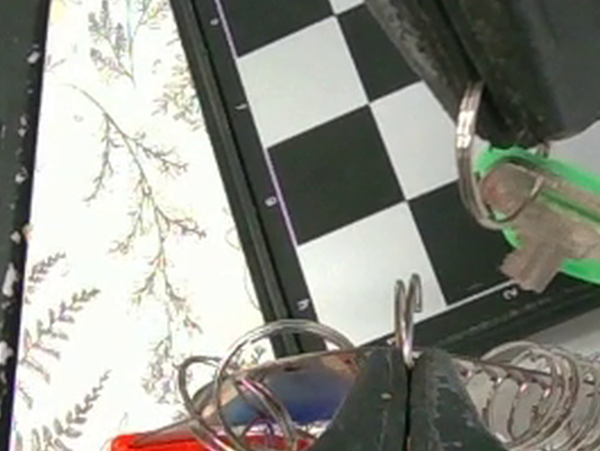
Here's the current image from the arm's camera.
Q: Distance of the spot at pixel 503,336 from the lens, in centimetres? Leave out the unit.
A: 26.5
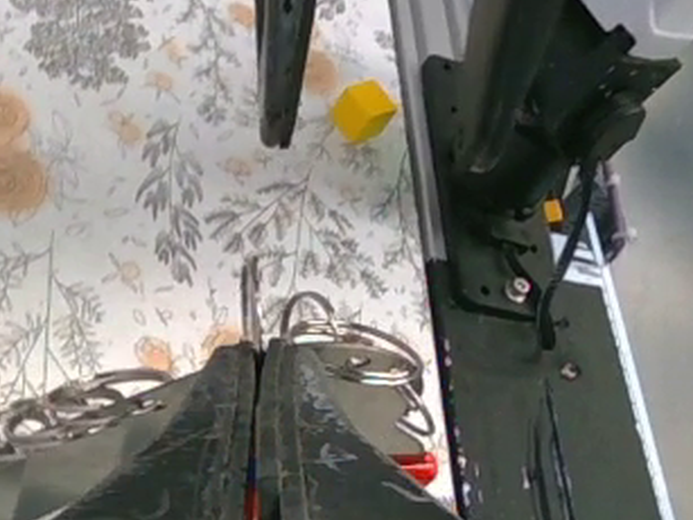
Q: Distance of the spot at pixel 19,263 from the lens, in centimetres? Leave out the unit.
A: 44.4
